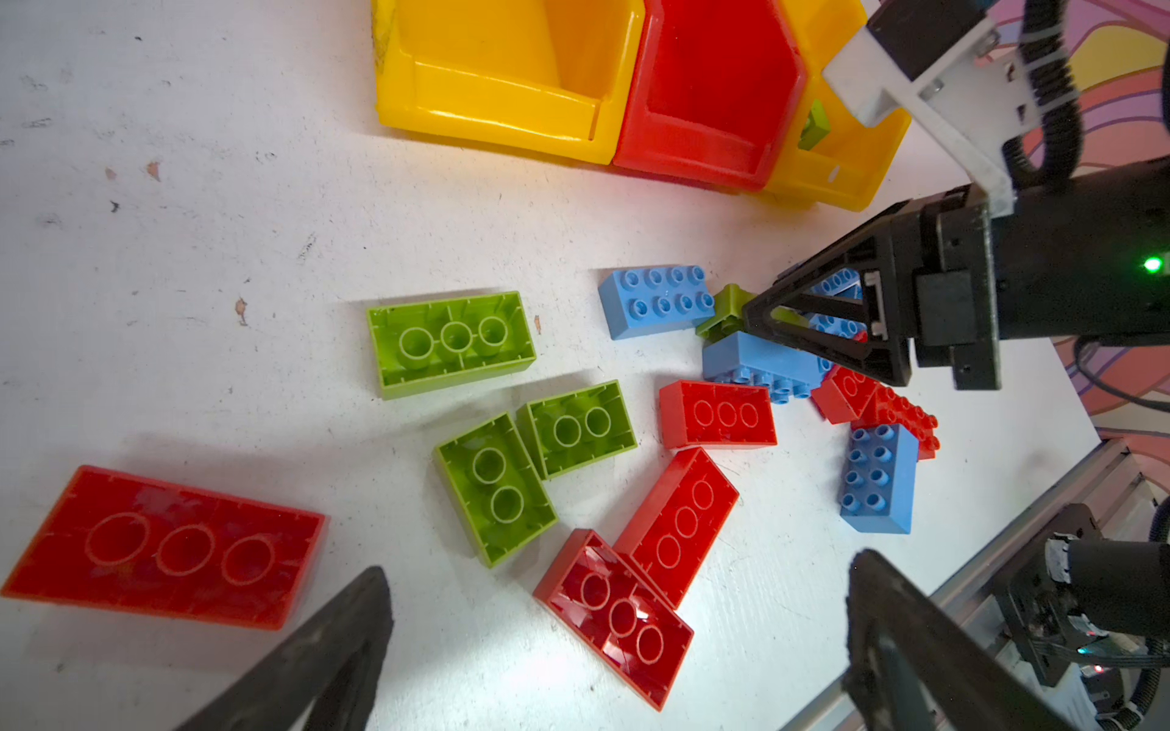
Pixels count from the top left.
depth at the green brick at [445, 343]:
0.17 meters
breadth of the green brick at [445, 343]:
0.03 meters
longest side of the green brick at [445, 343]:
0.06 meters
